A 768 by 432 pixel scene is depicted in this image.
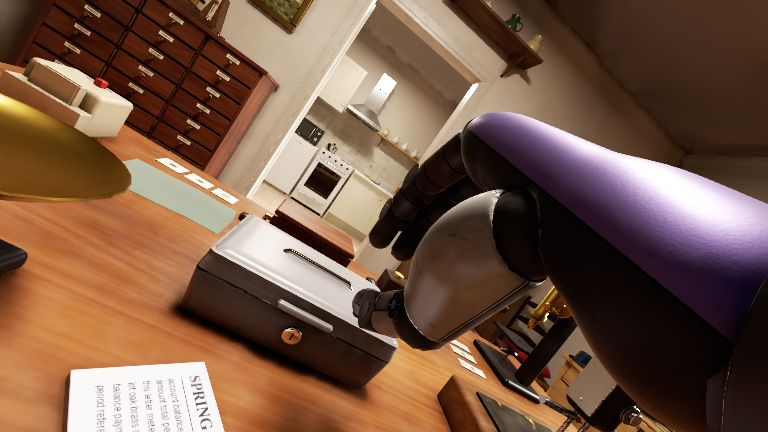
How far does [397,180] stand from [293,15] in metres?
3.546

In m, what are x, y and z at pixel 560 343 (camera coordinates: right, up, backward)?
(0.420, -0.304, -0.725)

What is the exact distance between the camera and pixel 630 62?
225.4 cm

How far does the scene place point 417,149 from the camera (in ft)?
17.423

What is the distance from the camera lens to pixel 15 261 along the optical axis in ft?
0.792

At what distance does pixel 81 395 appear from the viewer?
0.650 ft

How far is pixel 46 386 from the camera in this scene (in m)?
0.198

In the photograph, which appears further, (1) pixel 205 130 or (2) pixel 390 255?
(2) pixel 390 255

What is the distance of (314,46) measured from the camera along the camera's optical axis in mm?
2059

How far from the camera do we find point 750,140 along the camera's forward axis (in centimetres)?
220.8

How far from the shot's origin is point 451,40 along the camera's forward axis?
218.3cm

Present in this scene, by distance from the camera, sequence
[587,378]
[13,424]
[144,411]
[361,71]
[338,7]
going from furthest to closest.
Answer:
1. [361,71]
2. [338,7]
3. [587,378]
4. [144,411]
5. [13,424]

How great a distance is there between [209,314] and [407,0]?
2.381 m

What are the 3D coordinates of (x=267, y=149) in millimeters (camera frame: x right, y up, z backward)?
(-820, 468, -2143)

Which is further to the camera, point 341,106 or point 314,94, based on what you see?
point 341,106

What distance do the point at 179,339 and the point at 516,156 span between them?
33.0 centimetres

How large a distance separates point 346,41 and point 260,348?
7.180 feet

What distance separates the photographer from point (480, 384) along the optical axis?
0.647 m

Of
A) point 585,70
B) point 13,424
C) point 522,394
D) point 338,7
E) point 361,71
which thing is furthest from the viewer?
point 361,71

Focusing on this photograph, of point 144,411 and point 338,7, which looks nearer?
point 144,411

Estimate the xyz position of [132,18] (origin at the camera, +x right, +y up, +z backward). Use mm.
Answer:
(-1283, 1008, -1554)

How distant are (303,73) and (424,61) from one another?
2905 mm

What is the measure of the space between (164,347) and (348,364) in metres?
0.191
